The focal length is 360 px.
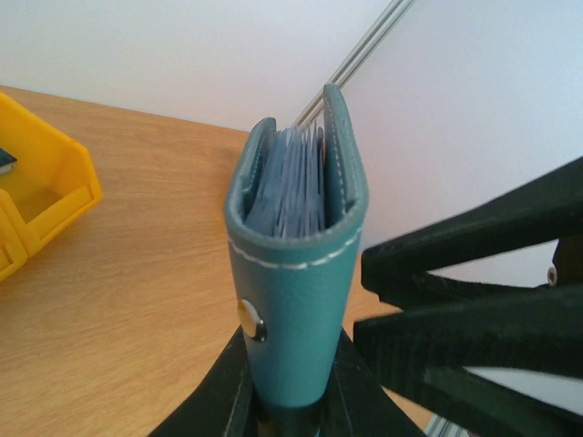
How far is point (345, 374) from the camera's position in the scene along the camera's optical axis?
2.67 inches

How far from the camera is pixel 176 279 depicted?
462 mm

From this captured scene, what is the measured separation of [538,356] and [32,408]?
369 millimetres

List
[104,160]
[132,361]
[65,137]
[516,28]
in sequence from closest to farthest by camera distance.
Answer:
[132,361] < [65,137] < [104,160] < [516,28]

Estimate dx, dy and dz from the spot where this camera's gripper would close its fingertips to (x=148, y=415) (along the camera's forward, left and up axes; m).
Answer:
(0.245, 0.135, -0.159)

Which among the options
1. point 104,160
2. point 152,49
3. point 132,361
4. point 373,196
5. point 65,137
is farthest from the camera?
point 373,196

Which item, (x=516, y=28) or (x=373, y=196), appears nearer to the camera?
(x=516, y=28)

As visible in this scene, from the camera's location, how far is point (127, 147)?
0.57 m

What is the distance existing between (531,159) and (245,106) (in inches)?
22.79

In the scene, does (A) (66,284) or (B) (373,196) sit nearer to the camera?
(A) (66,284)

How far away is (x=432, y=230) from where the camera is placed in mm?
95

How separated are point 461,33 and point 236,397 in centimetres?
83.8

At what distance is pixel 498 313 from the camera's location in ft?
0.22

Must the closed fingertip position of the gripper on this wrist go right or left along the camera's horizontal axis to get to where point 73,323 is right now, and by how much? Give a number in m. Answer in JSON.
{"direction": "left", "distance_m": 0.215}

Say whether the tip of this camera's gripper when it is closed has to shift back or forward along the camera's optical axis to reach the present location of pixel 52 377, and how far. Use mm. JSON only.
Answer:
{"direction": "forward", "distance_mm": 218}

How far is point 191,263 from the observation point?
1.622 feet

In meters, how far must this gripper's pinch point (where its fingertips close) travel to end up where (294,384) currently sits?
0.04

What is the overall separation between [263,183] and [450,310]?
0.05 meters

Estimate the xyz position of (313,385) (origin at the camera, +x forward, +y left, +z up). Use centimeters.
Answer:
(6.3, -0.4, -3.0)

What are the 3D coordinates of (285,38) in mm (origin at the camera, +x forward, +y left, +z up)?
(698, 6, 349)

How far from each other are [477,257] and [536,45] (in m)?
0.74

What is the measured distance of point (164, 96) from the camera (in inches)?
25.88

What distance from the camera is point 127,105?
2.056 feet

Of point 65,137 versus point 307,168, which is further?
point 65,137

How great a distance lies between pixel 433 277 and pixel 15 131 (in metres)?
0.47

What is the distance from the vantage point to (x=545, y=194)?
8.6cm

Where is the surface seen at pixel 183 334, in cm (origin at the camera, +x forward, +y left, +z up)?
(41.8, 12.4, -14.0)
